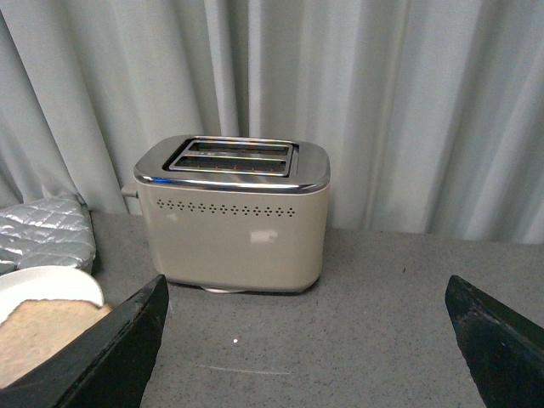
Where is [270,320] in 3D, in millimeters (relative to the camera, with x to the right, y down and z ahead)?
(-2, 147, 445)

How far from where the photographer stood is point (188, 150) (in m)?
0.469

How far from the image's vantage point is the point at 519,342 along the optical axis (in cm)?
7.2

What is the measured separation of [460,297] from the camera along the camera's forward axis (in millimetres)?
92

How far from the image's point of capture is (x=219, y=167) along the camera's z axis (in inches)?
16.81

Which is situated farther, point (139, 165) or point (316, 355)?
point (139, 165)

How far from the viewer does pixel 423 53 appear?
493 millimetres

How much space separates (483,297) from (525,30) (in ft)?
1.814

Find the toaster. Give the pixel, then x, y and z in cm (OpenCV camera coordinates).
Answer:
[234,213], at (-4.6, 0.7, 40.8)

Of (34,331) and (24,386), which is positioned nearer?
(24,386)

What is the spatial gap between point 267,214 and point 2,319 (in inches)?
14.00

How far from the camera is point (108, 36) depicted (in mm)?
531

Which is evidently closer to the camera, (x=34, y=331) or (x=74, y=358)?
(x=74, y=358)

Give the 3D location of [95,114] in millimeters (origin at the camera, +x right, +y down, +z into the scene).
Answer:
(-311, -165, 591)

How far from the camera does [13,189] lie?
2.284 ft

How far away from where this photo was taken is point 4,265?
49.1 centimetres

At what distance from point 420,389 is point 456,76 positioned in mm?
416

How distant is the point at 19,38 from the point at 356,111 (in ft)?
1.694
